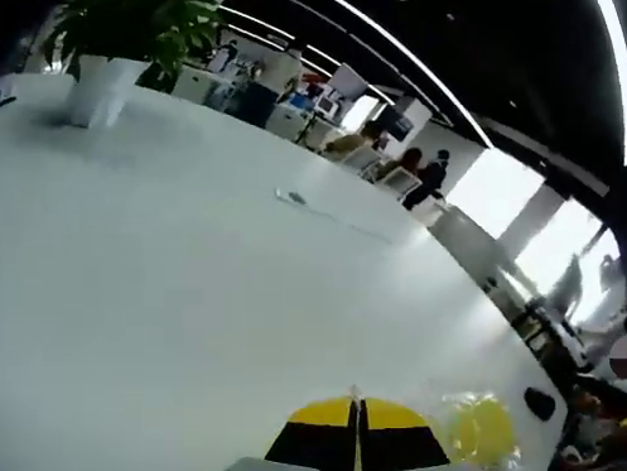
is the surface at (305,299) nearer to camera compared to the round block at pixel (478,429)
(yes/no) No.
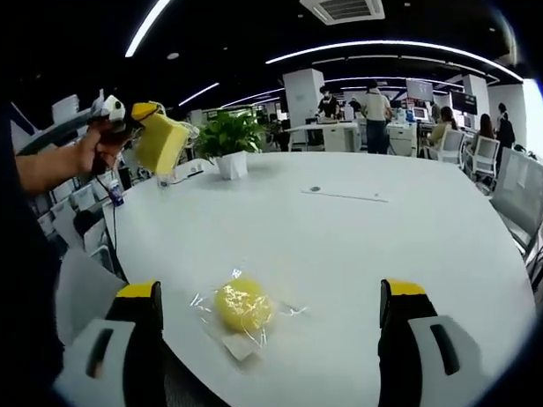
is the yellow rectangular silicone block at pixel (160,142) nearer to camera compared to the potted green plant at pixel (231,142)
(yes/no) Yes.
